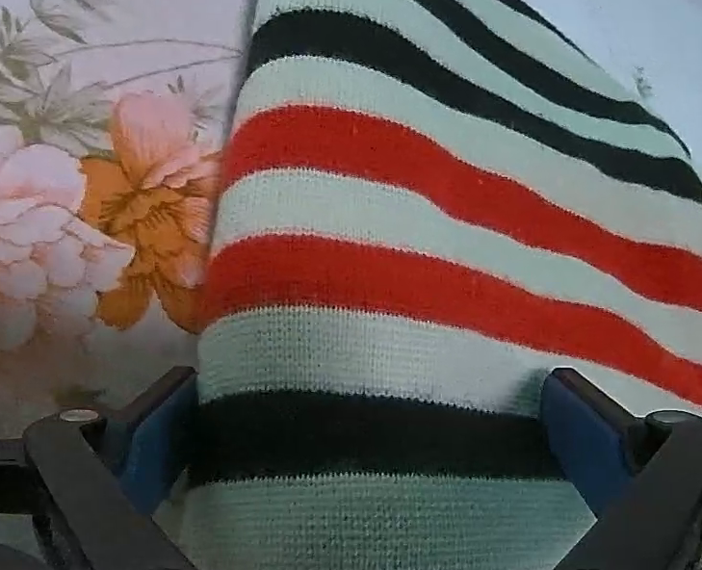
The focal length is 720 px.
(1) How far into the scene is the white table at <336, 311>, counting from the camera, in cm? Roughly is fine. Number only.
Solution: not found
(2) What is the depth value of the striped knit garment at <455, 160>, in cm? Roughly is fine. Number only.
Solution: 18
